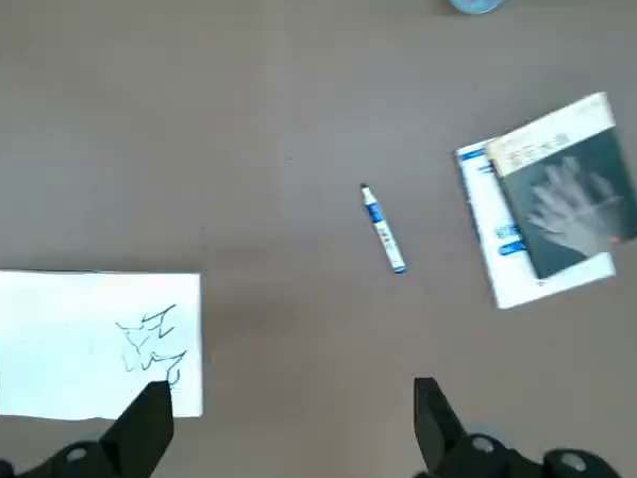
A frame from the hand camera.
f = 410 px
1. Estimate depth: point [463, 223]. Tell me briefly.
58.7 cm, roughly.
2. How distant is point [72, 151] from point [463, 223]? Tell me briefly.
About 55.4 cm apart.
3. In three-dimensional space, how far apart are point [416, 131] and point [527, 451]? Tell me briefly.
51.1 cm or so.
